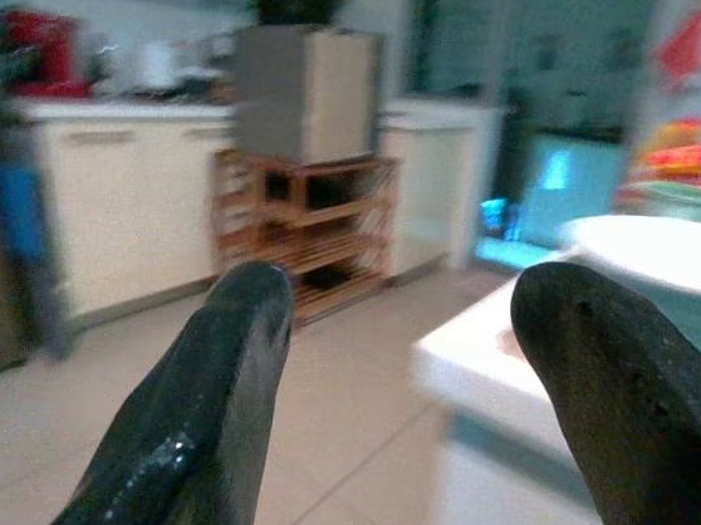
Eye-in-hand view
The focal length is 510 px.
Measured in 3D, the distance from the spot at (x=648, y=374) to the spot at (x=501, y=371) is 26.8 centimetres.
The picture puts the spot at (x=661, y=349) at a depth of 6.7 centimetres.
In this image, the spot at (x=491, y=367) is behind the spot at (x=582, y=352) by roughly 24.6 centimetres.
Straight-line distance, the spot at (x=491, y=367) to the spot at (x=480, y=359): 1.0 centimetres.
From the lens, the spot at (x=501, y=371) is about 32.1 centimetres away.
